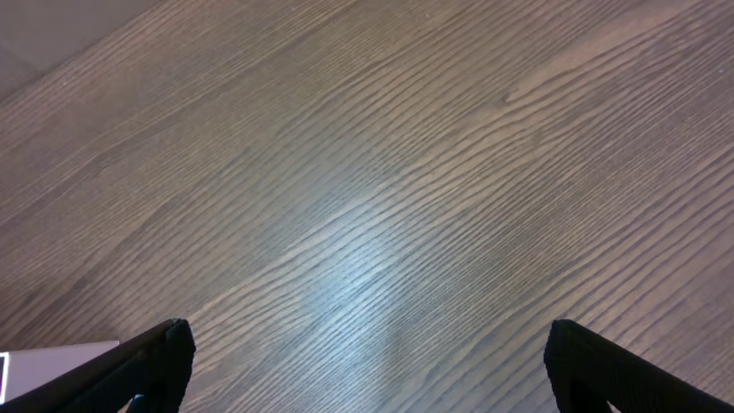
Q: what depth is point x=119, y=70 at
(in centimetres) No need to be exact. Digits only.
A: 45
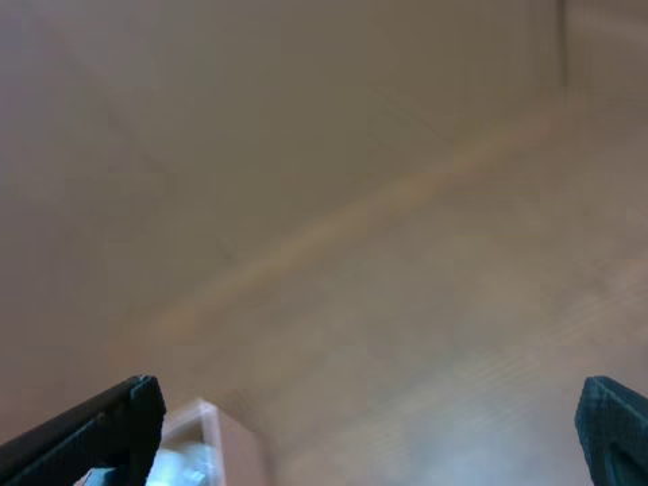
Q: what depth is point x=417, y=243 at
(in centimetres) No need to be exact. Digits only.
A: 63
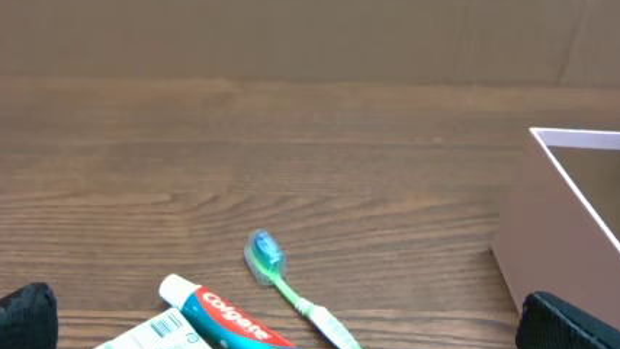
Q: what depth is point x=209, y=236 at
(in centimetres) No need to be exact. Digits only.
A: 36
